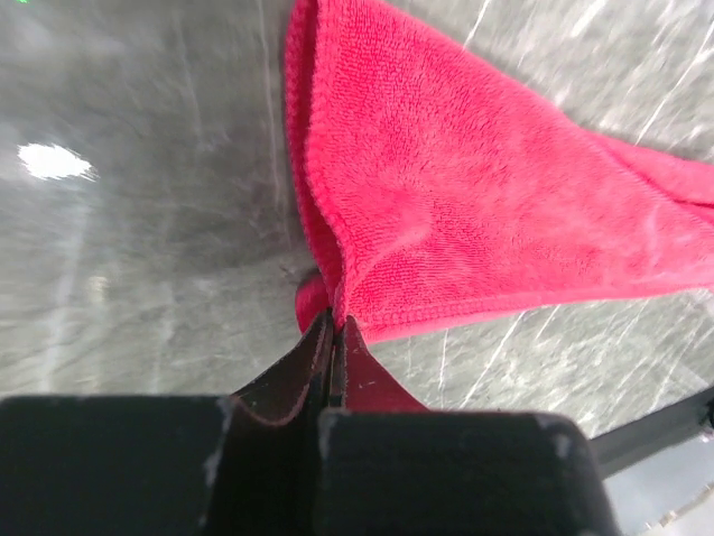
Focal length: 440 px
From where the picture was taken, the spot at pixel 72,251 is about 0.14 metres away.
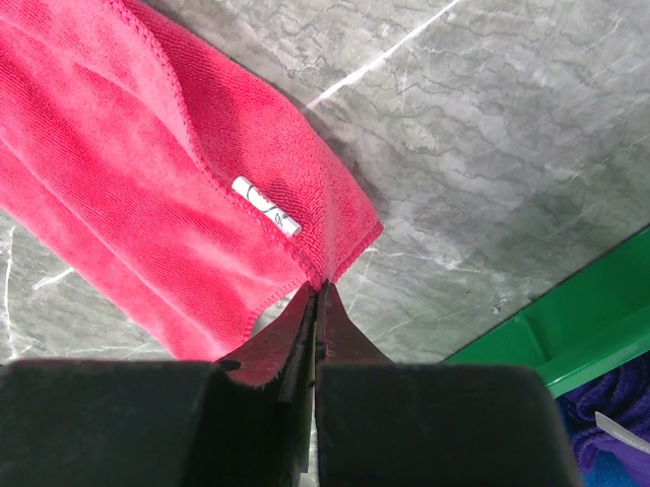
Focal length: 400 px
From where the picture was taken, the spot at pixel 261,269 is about 0.22 metres away.
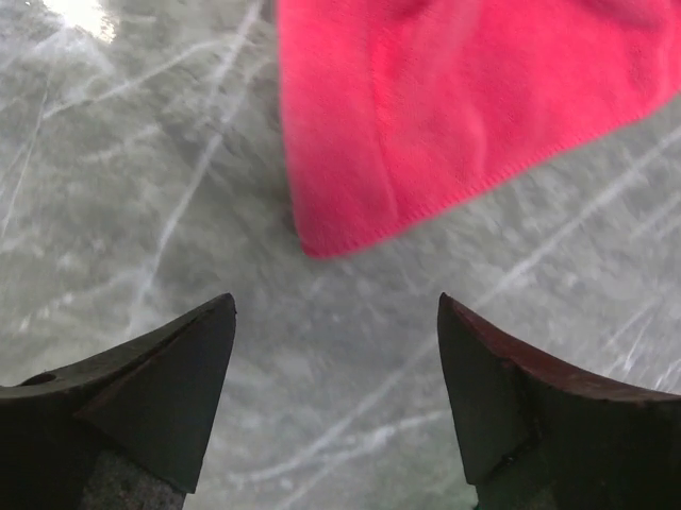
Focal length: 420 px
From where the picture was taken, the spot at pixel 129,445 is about 0.08 metres away.
